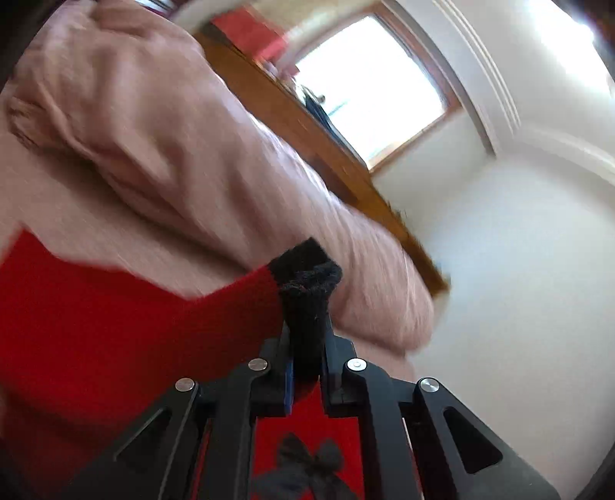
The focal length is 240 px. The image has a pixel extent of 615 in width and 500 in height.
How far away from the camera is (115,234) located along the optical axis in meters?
0.215

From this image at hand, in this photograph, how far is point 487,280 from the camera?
156.1 cm

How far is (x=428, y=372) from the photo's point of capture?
1.493 metres

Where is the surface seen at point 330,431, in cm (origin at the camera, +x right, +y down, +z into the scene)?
(3.3, 25.2, 27.4)

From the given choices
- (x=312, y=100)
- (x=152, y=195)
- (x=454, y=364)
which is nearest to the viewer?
(x=152, y=195)

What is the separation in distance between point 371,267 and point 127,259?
0.400 meters

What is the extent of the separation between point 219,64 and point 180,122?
1983 mm

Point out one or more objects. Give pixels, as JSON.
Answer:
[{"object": "bow", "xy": [307, 466]}]

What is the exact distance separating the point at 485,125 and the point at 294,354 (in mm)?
3188

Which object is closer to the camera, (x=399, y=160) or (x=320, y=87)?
(x=320, y=87)

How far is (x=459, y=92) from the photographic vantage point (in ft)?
5.942

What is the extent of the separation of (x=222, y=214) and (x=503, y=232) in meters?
2.404

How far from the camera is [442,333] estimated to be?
1.615 metres

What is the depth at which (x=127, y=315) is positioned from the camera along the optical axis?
18.0 cm

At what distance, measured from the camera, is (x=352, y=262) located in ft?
1.277

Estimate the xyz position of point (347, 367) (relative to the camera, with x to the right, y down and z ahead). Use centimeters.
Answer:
(1.3, 3.5, 6.9)

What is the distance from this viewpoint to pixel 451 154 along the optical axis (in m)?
2.221

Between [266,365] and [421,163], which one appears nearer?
[266,365]
